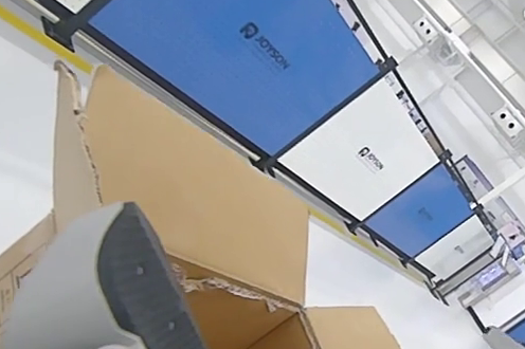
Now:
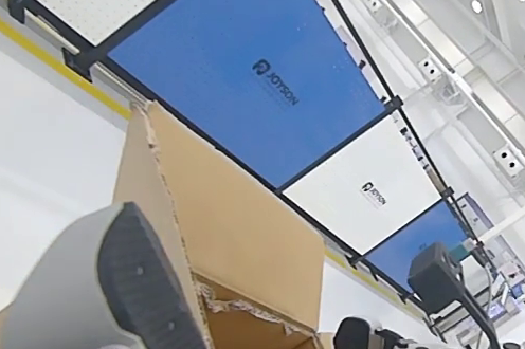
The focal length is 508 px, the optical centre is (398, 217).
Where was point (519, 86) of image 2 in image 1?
[517, 44]
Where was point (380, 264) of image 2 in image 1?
[379, 229]
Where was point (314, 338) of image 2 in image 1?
[301, 314]
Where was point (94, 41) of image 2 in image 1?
[74, 9]
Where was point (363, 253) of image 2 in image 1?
[362, 218]
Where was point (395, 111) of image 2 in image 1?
[390, 73]
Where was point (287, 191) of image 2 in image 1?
[282, 158]
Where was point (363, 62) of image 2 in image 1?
[356, 24]
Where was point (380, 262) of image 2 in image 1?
[379, 227]
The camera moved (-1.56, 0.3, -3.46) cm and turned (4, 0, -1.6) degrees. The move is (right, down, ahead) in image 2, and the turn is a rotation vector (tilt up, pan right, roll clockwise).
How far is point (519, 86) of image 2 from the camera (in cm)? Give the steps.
In image 1: (517, 44)
Lens distortion: small
Corrected for the turn = (517, 44) rotated by (-4, 0, 1.6) degrees = (519, 86)
Parallax in x = 519 - 519 = 0 px, too small to triangulate
Depth by eye ≈ 902.6 cm
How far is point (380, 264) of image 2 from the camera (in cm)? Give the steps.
In image 1: (379, 229)
Lens distortion: small
Corrected for the turn = (379, 229) rotated by (-4, 0, 1.6) degrees = (378, 264)
Parallax in x = 378 - 380 = -2 px, too small to triangulate
Depth by eye ≈ 493.2 cm
